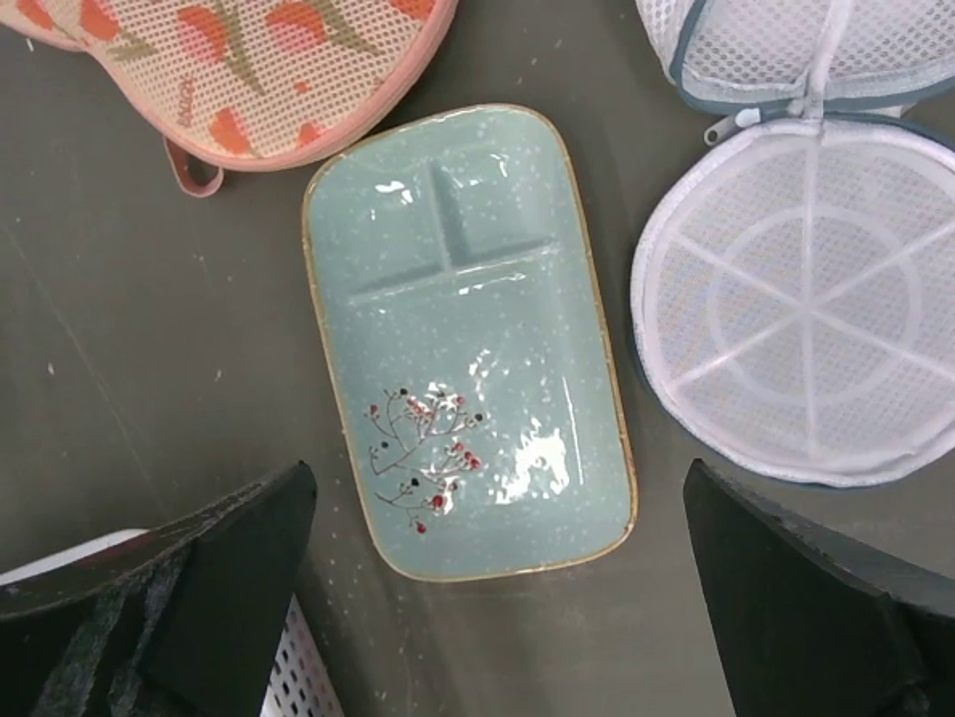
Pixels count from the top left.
Along the tool axis, the mint-green tray located at (483, 370) sits beyond the tool tip by 13 centimetres.
The side offset from the fingertips to the mint-green tray located at (483, 370) works out to 1 centimetre left.
